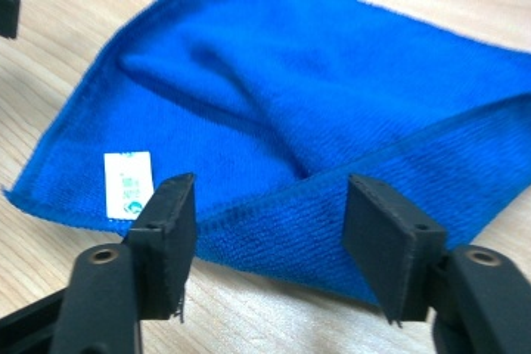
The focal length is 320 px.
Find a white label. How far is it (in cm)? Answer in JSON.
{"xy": [129, 186], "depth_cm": 14.6}
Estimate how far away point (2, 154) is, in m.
0.176
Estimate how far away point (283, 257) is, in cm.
11.9
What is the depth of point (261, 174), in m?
0.154
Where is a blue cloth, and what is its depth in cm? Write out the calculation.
Position in the image: (276, 95)
Endpoints: (83, 80), (517, 193)
Apparent size = sqrt((517 - 83)^2 + (193 - 80)^2) = 448 px
Real size ≈ 21.7 cm
Distance = focal length * real size / apparent size = 320 * 21.7 / 448 = 15.5 cm
